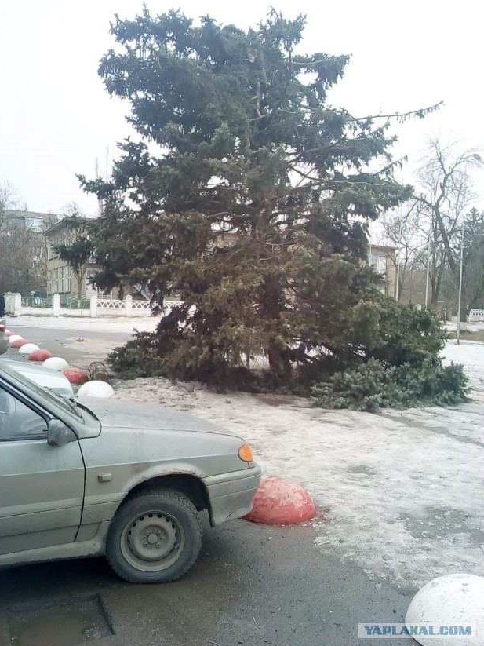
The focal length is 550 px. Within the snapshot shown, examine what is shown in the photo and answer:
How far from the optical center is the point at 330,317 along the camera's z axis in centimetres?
1046

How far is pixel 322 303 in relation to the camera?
10712 millimetres

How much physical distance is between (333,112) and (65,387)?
838cm

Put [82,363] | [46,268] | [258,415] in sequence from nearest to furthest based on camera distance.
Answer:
[258,415] → [82,363] → [46,268]

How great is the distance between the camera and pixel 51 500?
3.19m

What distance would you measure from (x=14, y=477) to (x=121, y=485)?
62cm

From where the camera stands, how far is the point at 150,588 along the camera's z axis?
3.53 metres

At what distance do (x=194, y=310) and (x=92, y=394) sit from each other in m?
3.15

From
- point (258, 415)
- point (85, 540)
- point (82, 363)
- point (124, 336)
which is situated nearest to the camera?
point (85, 540)

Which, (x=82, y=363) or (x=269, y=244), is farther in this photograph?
(x=82, y=363)

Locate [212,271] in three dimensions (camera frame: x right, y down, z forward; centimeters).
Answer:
(-56, -97, 1029)

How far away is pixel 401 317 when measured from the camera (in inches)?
421

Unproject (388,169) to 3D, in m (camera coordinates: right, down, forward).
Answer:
(3.09, -3.23, 11.58)

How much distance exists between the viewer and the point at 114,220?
11758 mm

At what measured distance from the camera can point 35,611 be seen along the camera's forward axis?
3212 millimetres

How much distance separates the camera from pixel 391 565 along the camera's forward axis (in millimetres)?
3983

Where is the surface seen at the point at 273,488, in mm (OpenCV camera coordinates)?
(282, 1488, 4958)

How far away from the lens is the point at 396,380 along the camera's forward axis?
34.2ft

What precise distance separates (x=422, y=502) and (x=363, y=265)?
256 inches

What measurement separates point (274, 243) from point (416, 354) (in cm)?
357

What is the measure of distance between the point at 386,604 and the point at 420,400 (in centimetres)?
725

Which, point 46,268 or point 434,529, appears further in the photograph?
point 46,268

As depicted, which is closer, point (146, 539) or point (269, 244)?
point (146, 539)
